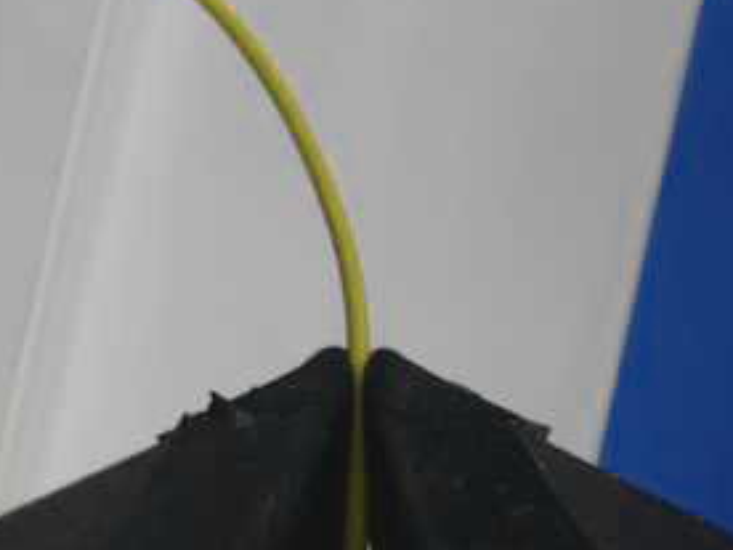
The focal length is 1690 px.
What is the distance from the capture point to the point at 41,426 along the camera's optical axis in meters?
0.247

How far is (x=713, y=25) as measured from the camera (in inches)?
10.30

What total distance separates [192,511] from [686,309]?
17.6 cm

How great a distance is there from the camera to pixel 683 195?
262 millimetres

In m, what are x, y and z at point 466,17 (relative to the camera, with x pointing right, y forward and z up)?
(0.015, 0.254, 0.038)

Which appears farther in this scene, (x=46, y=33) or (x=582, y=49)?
(x=582, y=49)

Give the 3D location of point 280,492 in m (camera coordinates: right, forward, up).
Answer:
(-0.005, 0.105, -0.014)

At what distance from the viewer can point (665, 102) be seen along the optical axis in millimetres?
259

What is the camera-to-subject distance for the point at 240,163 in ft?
0.822

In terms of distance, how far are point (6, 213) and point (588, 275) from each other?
0.089 meters

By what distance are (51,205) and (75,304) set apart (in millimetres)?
25

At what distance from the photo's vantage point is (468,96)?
255 millimetres

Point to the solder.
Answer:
(320, 160)

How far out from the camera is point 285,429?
0.123m

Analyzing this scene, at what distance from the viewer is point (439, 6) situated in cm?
25.4

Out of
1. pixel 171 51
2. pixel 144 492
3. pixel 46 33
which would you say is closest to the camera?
pixel 144 492

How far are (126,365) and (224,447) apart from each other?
136 millimetres

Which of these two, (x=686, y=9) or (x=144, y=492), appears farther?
(x=686, y=9)
